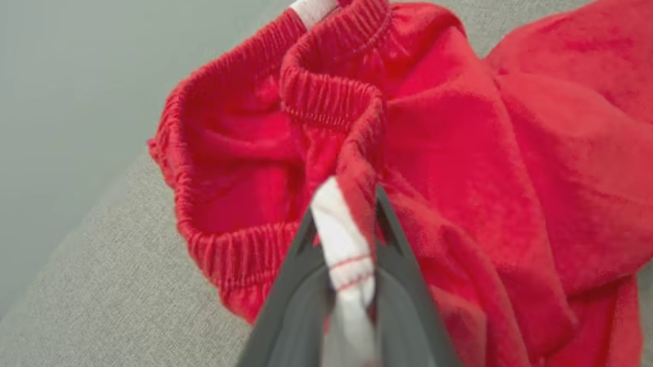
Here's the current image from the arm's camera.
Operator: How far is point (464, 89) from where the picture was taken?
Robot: 13.5 centimeters
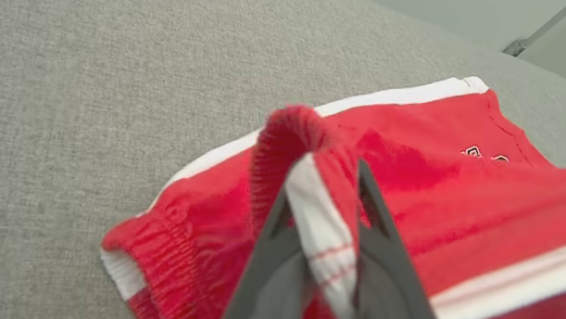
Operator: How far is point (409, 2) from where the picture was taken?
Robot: 75.1 centimeters
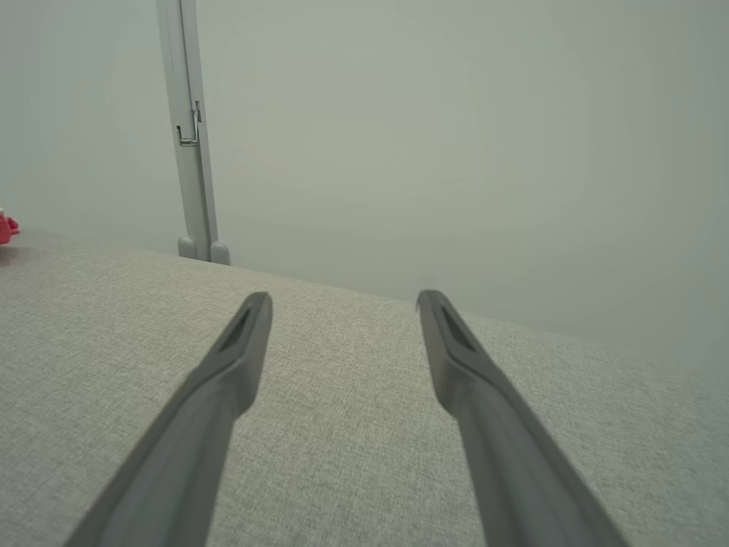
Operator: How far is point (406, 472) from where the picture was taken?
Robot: 17.0 centimeters
